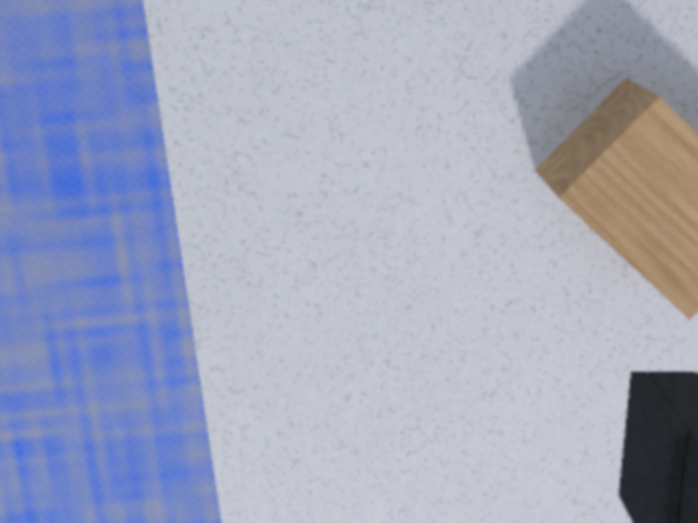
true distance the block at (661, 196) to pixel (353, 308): 0.076 m.
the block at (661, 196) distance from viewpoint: 0.250 m.
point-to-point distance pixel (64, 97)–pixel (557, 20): 0.112 m.
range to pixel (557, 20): 0.262 m.
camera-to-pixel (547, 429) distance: 0.293 m.
